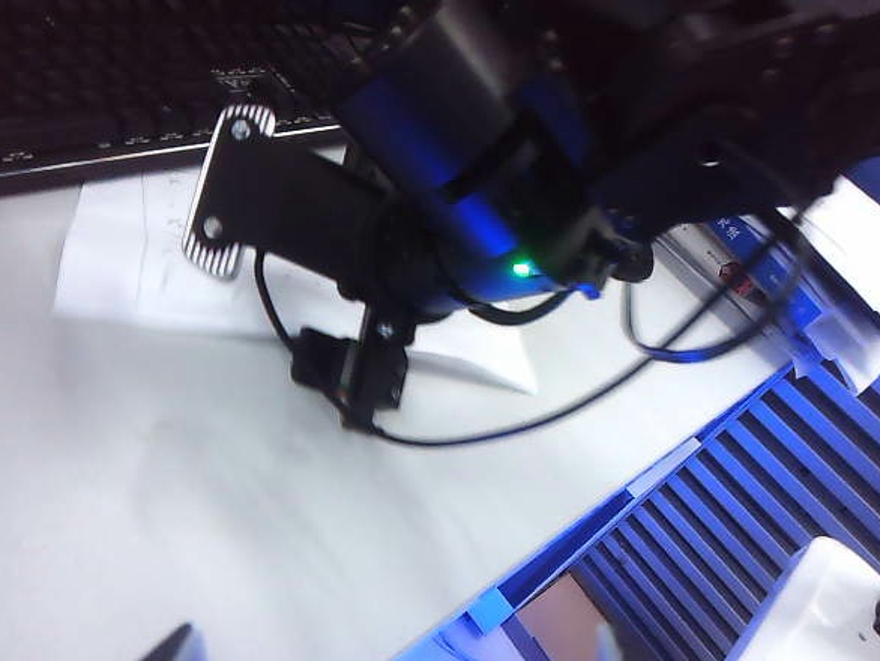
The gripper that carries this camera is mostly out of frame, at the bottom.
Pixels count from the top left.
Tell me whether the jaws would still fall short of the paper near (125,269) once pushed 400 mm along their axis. No.
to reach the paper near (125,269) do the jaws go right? No.
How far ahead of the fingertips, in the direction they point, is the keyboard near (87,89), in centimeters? 37.4 cm.
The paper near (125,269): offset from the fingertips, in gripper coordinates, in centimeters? Left: 18.1 cm / down: 6.0 cm / forward: 29.1 cm.
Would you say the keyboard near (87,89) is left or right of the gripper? Left.
